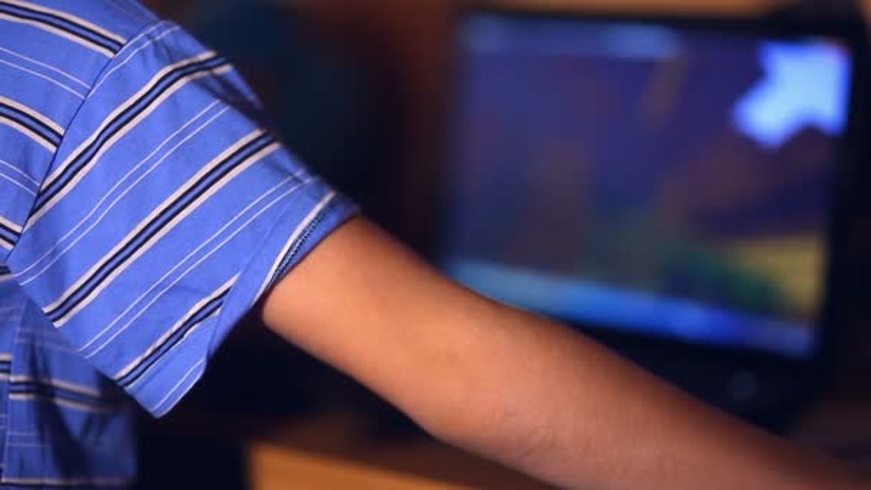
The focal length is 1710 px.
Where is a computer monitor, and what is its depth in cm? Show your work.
Pixel: (649, 174)
Opposite edges: (449, 139), (835, 205)
Size in pixels = √((835 - 449)² + (205 - 139)²) = 392 px
True size ≈ 38.0 cm
Distance from the camera = focal length · true size / size in pixels = 1710 · 38.0 / 392 = 165.8 cm
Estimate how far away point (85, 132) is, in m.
1.126
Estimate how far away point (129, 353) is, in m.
1.140
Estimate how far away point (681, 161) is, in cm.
163.0
